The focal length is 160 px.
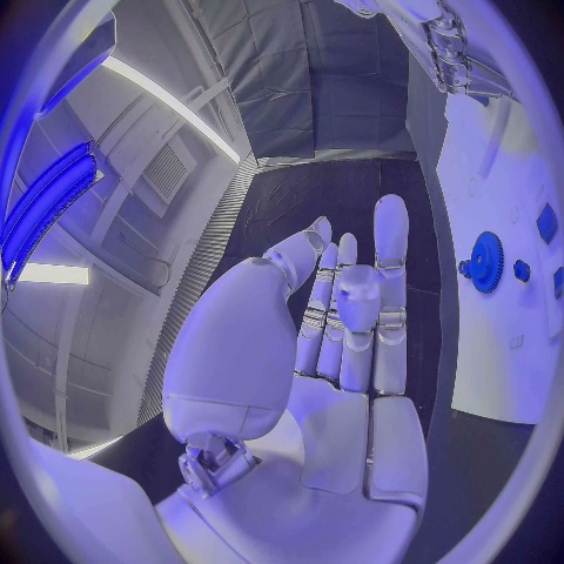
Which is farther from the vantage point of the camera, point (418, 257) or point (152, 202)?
point (152, 202)

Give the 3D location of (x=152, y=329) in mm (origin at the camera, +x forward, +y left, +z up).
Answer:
(1157, 1231, -349)

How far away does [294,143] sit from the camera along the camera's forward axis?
44.84 inches

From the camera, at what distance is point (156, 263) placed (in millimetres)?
1381

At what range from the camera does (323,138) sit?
1.031 meters

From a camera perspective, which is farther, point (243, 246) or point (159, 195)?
point (159, 195)

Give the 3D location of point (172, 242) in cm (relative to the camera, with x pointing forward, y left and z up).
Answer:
(143.3, 119.8, 34.1)

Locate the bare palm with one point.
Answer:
[341,354]

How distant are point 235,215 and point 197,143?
1.422 meters

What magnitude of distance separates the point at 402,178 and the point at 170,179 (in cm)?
223.6

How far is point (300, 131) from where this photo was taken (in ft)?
3.392

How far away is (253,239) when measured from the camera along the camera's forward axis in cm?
106.9

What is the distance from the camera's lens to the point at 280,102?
0.905m

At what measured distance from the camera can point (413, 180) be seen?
77.1cm

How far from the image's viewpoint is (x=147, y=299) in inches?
49.67

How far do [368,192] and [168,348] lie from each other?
169.7 centimetres

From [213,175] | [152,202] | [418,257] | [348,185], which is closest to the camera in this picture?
[418,257]

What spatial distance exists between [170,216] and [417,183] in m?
2.278
